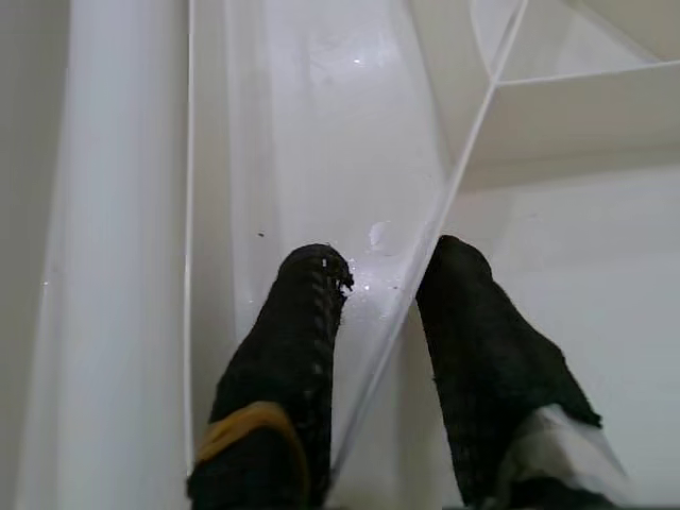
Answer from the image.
What's the distance to pixel x=581, y=203 from the camera position? Give it in centimeters. Just the number.
12.2
Quick check: how far is pixel x=481, y=321 from pixel x=462, y=475? Give it in centimeters. Just the number.
2.3
Which is more close to camera, pixel x=481, y=321 or pixel x=360, y=196?
pixel x=481, y=321
Let me know the depth of pixel x=242, y=107. Give it in centimeters. Just the number.
14.8
Can you tell how far pixel x=326, y=257 is from the camera? Give it in centimeters. Just the number.
8.9
Depth to pixel x=462, y=475, please. Give it in centimeters. Just the number.
6.5
